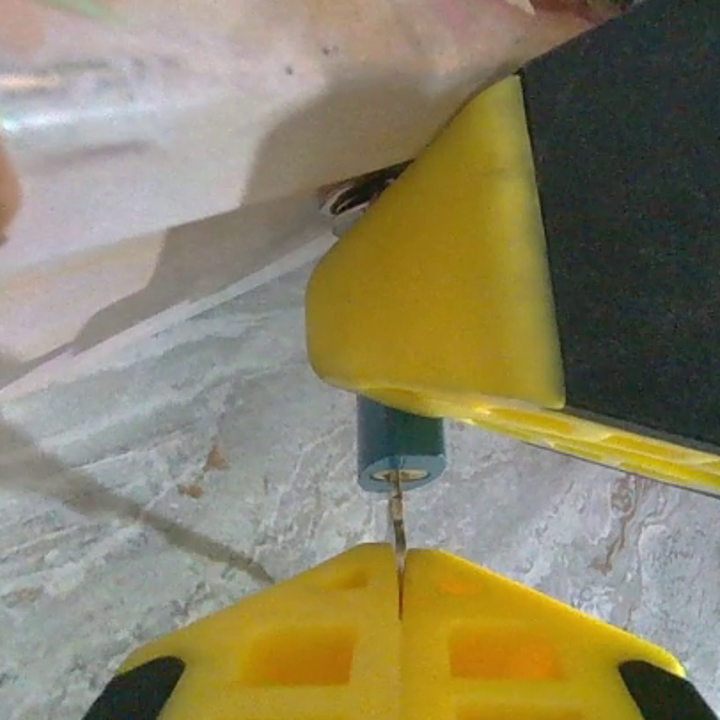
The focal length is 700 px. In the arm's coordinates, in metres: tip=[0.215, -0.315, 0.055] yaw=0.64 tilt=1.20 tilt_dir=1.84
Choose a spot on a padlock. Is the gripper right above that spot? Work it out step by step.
Padlock: at (401, 442)
Going straight down, the gripper lands at: (399, 589)
Gap right in the picture ≈ -0.007 m
Gap up in the picture ≈ 0.016 m
Picture right, in the arm's axes = (cos(yaw), sin(yaw)) = (cos(0.64), sin(0.64)) = (0.802, 0.597)
Picture up, in the arm's axes = (-sin(yaw), cos(yaw)) = (-0.597, 0.802)
Move = gap right * picture right + gap up * picture up = -0.007 * (0.802, 0.597) + 0.016 * (-0.597, 0.802) = (-0.015, 0.009) m
Goal = tip + move = (0.215, -0.315) + (-0.015, 0.009) = (0.200, -0.306) m
Distance to move = sqrt((-0.015)^2 + 0.009^2) = 0.017 m
Lined up (within 0.02 m)? 0.017 < 0.02, so yes
